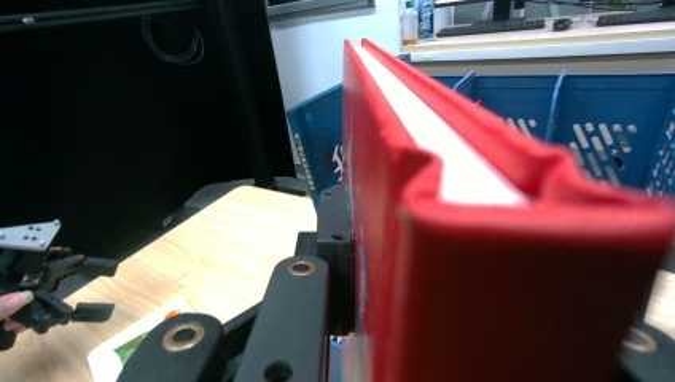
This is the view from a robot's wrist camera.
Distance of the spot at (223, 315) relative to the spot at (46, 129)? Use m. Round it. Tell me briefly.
Just about 1.2 metres.
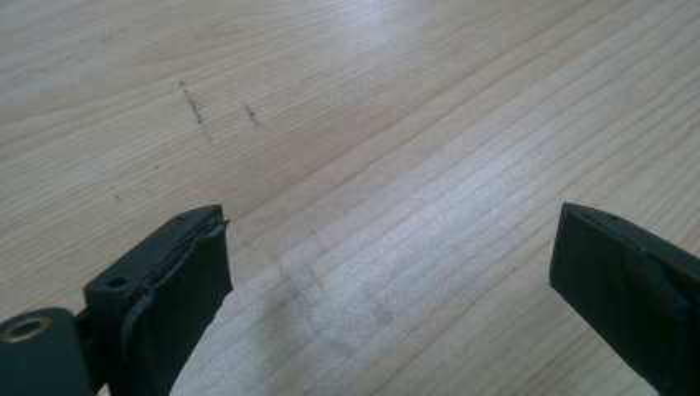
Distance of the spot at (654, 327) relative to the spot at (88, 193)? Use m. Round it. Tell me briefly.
Just about 0.2 metres.
